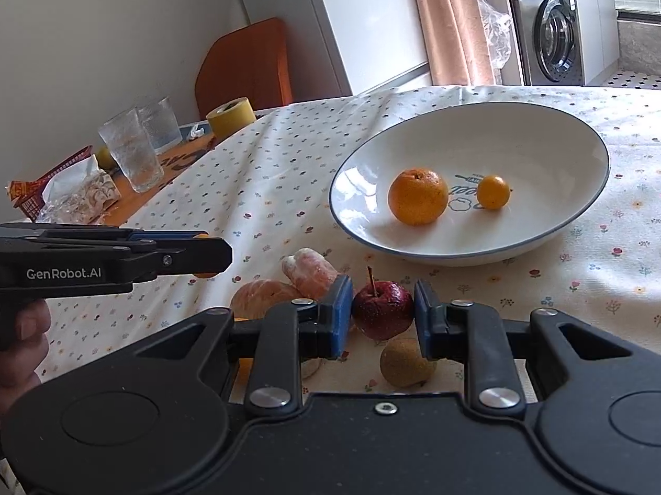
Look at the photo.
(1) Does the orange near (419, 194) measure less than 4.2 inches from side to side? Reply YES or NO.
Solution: YES
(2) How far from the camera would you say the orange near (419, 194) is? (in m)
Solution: 0.267 metres
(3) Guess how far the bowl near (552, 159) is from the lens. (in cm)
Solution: 28.7 centimetres
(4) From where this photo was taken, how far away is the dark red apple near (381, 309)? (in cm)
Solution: 12.0 centimetres
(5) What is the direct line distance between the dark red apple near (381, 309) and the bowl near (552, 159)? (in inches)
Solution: 8.8 inches
